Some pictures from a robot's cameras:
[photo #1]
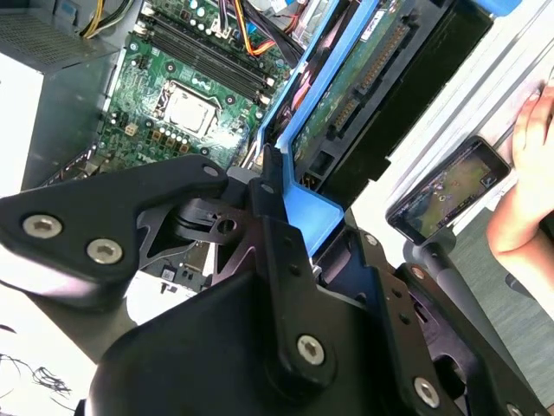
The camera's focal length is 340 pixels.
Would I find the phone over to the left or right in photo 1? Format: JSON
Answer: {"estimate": "right"}
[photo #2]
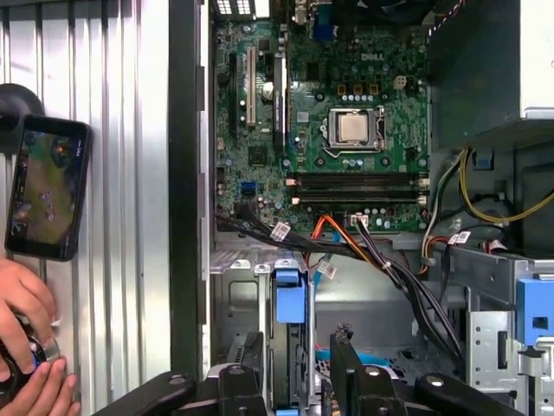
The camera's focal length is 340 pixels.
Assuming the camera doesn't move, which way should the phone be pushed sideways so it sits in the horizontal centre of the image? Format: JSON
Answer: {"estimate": "right"}
